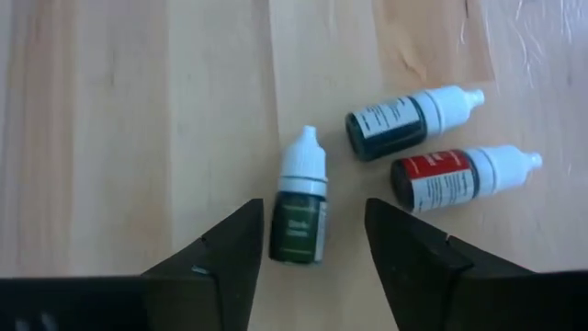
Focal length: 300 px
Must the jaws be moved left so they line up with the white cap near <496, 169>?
no
